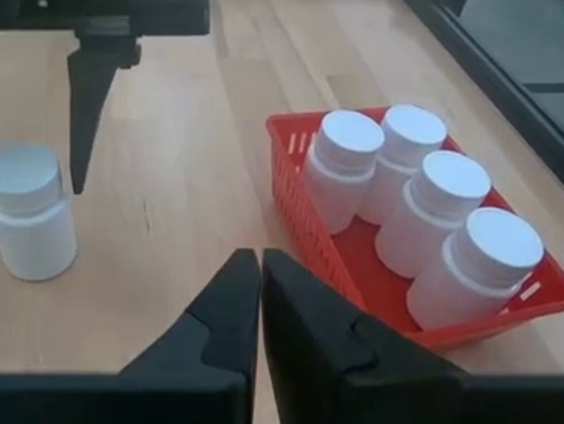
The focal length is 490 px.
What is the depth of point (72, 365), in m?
0.24
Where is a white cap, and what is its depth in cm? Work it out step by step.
Position in the image: (414, 127)
Endpoints: (382, 127), (441, 146)
Size in pixels = √((441 − 382)² + (146 − 127)²) = 62 px
Actual size ≈ 3.4 cm
Distance = focal length × actual size / size in pixels = 490 × 3.4 / 62 = 26.9 cm
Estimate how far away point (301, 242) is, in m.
0.29
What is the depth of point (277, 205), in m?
0.33
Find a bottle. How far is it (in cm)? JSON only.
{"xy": [29, 213], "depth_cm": 23.7}
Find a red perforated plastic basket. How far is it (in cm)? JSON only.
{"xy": [329, 250], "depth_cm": 24.6}
